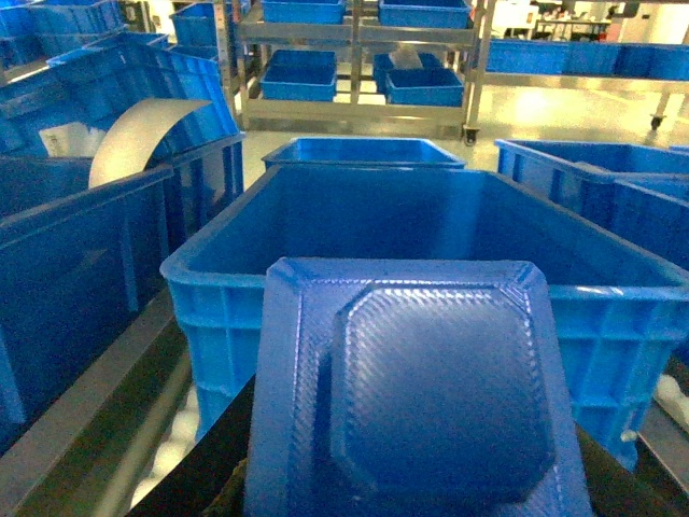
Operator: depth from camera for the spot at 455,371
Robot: 2.4 in.
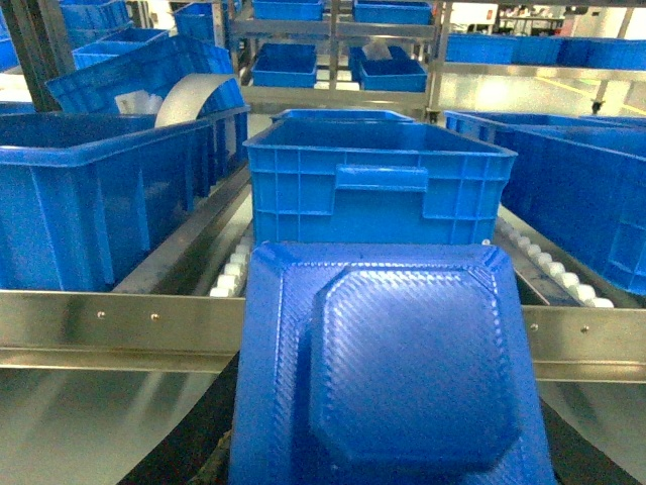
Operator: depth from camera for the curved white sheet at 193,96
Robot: 30.7 in.
